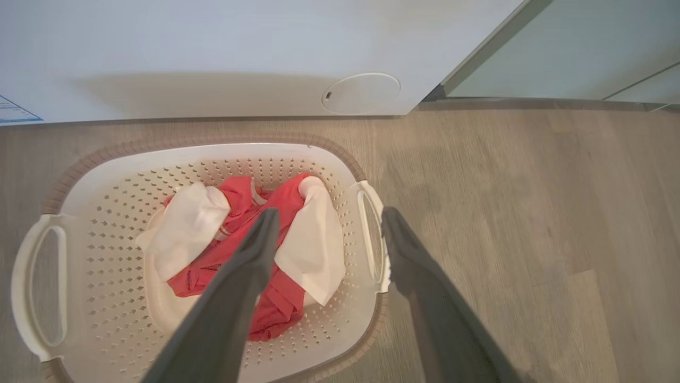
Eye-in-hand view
- The spot at pixel (380,351) vs the spot at pixel (150,206), which is nearer the lens?
= spot at pixel (150,206)
- How far does the camera sit from the spot at pixel (572,122)? (in cm) Number only.
= 62.5
- Can you see the basket? Answer yes or no.
= Yes
- Looking at this photo, would you say the wooden floor at (530,212) is nearer to the camera than the spot at pixel (384,298)? Answer yes or no. (Use 'NOT_FOUND' if it's out of view.)
= No
- is the clothes at (233,194) nearer to camera compared to the spot at pixel (419,189)
Answer yes or no. (Use 'NOT_FOUND' if it's out of view.)
= Yes
